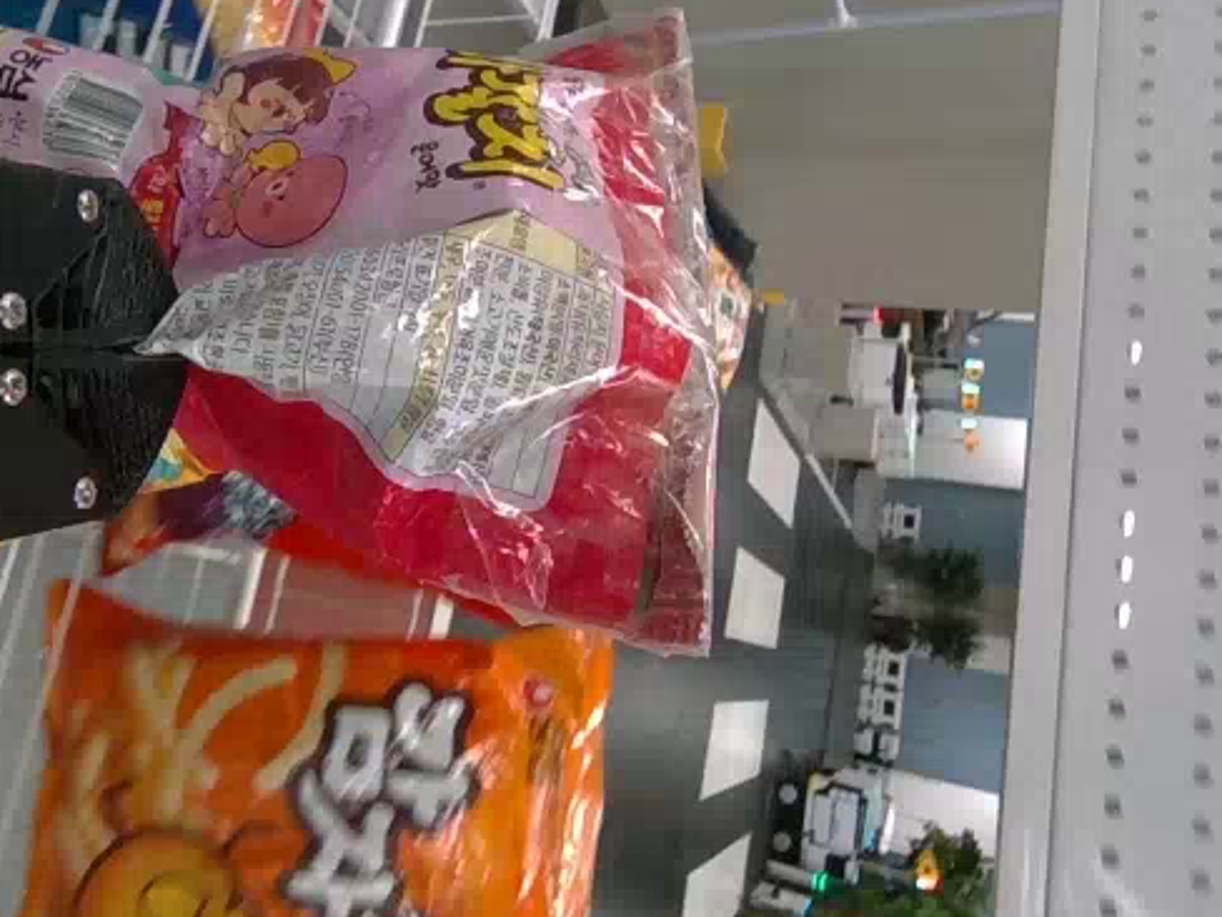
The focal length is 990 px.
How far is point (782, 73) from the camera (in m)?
1.650
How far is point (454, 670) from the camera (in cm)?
38.0
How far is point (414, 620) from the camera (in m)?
0.399
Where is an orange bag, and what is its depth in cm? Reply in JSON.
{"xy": [249, 792], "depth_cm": 35.9}
